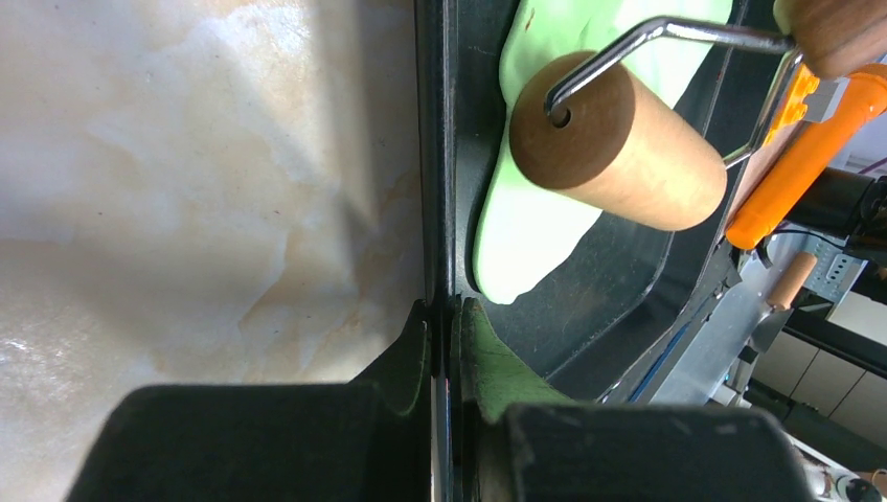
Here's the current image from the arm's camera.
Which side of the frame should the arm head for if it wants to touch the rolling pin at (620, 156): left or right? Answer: right
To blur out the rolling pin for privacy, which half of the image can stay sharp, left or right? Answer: left
